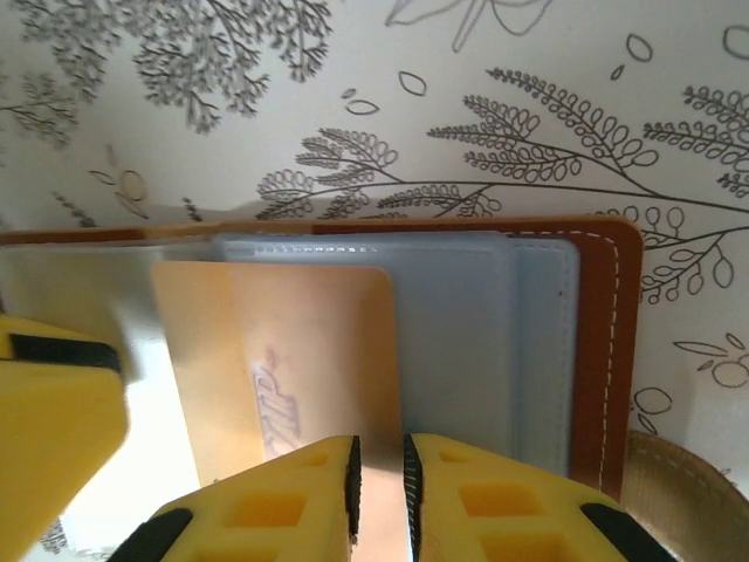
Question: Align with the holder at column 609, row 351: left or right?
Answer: right

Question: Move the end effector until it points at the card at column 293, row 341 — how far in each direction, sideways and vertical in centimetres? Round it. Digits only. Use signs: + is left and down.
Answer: 2, -2

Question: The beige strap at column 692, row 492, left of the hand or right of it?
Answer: right

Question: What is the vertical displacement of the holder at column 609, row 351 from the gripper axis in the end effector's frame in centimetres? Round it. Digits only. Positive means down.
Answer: -3

